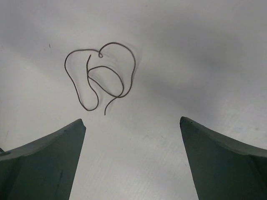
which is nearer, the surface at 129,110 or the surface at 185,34 The surface at 185,34
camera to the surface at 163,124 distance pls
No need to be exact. 229 millimetres
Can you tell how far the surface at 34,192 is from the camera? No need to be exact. 75 millimetres
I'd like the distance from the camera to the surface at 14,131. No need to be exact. 353 millimetres
